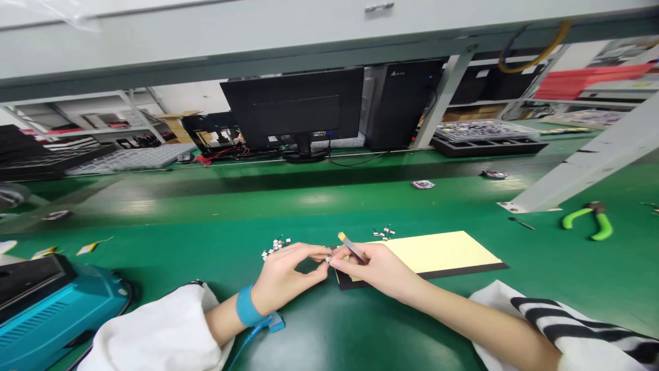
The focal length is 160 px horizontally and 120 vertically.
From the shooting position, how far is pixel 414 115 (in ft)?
2.055

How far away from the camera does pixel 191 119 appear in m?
0.561

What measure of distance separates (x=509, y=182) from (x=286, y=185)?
0.657m

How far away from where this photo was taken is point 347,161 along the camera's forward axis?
639 mm

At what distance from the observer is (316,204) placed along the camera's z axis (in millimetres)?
428

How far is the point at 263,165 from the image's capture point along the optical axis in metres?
0.655

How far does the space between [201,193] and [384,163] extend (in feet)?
2.190

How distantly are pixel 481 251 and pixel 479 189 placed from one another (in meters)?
0.245

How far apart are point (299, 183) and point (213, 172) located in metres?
0.375

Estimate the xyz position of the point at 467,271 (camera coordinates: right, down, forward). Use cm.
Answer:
(21.7, 18.2, 28.7)

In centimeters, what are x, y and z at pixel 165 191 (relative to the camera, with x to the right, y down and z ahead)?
(-58.1, 2.8, 50.9)

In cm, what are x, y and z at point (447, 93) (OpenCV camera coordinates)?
(36.0, -37.6, 56.7)

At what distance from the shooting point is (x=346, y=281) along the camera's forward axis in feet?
0.825

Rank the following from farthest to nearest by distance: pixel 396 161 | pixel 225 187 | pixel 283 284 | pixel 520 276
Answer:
pixel 396 161 > pixel 225 187 > pixel 520 276 > pixel 283 284

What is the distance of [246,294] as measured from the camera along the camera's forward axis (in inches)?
7.27

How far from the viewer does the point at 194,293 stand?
0.584 ft

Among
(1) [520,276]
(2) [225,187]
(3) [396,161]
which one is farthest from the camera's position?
(3) [396,161]

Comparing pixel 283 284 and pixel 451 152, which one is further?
pixel 451 152

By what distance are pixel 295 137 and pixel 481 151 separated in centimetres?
66.4

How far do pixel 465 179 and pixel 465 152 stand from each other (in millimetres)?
205

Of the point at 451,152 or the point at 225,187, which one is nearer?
the point at 225,187

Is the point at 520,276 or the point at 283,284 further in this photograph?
the point at 520,276

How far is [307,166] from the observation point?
25.13 inches
